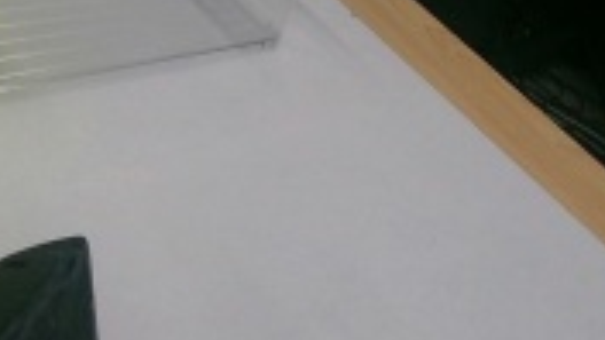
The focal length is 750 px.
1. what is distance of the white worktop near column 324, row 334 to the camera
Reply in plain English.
Roughly 10.5 inches from the viewpoint.
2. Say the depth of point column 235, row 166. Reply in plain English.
I'd estimate 12.5 inches.
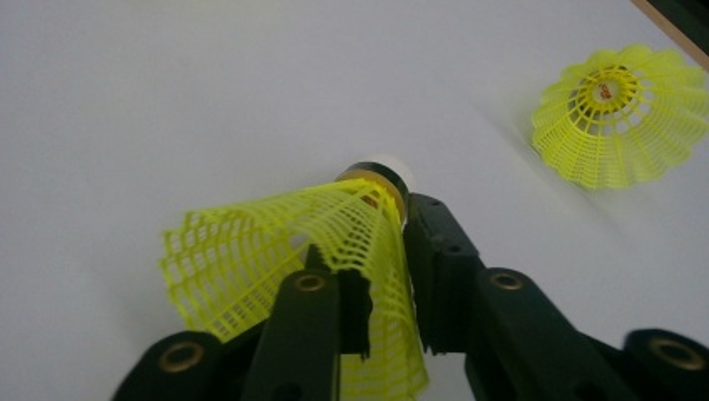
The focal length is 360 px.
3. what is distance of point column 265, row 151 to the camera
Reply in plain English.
Roughly 5.5 inches from the viewpoint.
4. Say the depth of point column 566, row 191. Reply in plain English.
I'd estimate 7.2 inches.
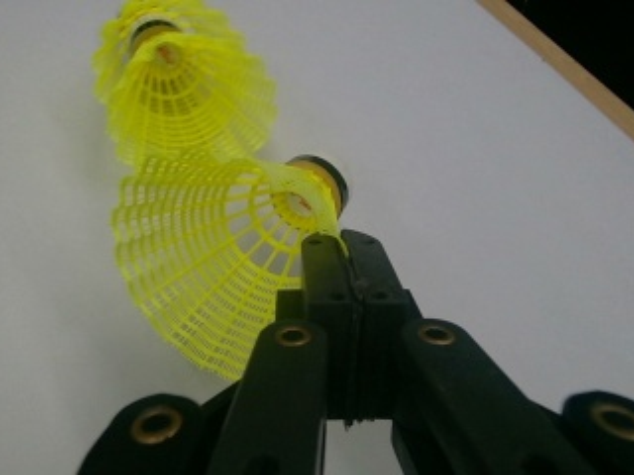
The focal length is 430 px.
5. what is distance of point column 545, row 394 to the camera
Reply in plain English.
Roughly 7.2 inches from the viewpoint.
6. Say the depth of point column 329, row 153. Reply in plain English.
I'd estimate 8.7 inches.
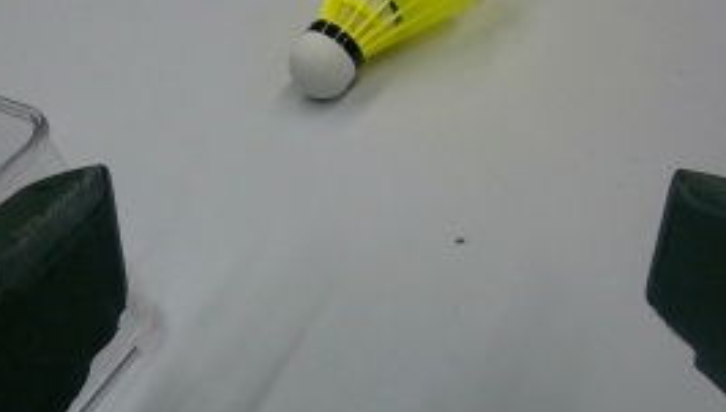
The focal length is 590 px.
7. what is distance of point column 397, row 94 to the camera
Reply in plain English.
Roughly 9.7 inches from the viewpoint.
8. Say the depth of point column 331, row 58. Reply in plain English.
I'd estimate 9.2 inches.
